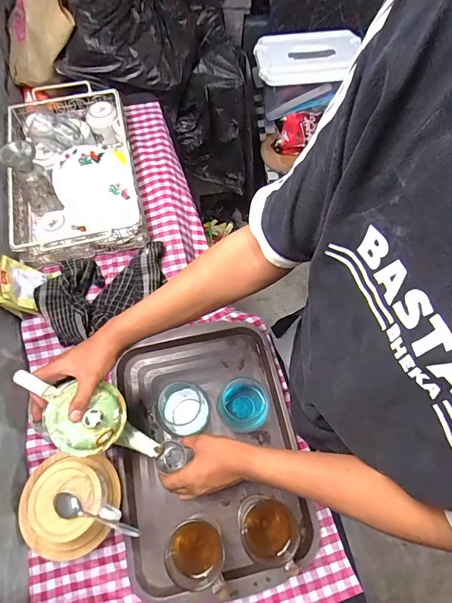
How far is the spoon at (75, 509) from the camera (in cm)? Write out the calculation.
Opposite edges: (53, 507), (138, 530)
Actual span across the view ≈ 12.5 cm
Span in pixels = √((138 − 53)² + (530 − 507)²) = 88 px
Focal length ≈ 360 px
Depth = focal length × actual span ÷ span in pixels = 360 × 12.5 ÷ 88 = 51.1 cm
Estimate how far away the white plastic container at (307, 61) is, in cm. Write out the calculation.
Opposite edges: (253, 52), (361, 43)
Actual span across the view ≈ 40.6 cm
Span in pixels = √((361 − 253)² + (52 − 43)²) = 108 px
Depth = focal length × actual span ÷ span in pixels = 360 × 40.6 ÷ 108 = 135.3 cm
